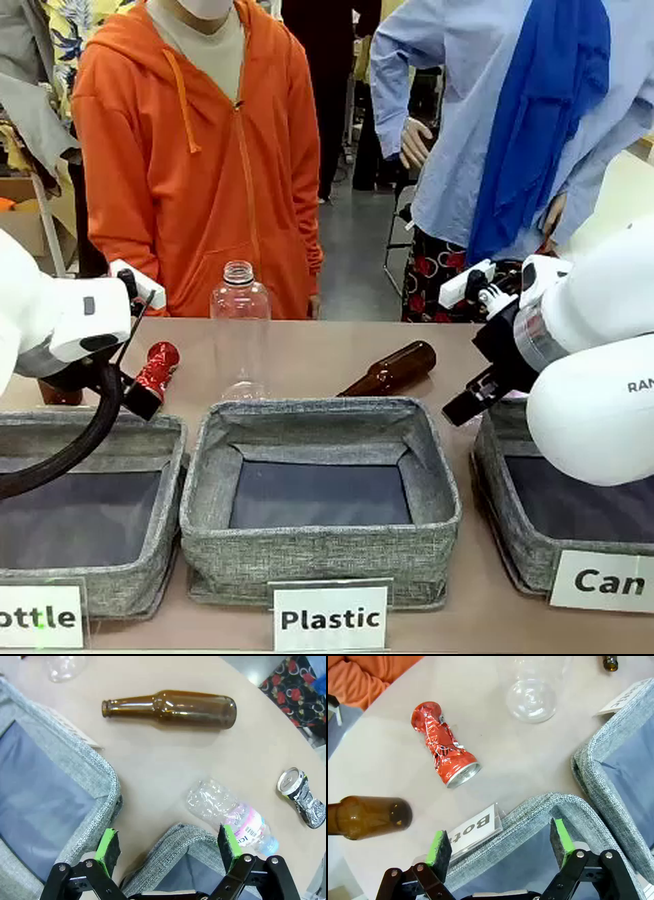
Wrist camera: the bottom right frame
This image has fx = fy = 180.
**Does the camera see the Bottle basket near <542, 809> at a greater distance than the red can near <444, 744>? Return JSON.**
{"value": false}

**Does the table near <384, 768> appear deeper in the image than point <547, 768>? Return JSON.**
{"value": true}

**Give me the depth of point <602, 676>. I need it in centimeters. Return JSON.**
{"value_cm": 23.8}

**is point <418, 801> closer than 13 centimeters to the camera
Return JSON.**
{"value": false}

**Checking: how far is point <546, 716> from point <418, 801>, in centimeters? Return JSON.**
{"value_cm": 22.9}

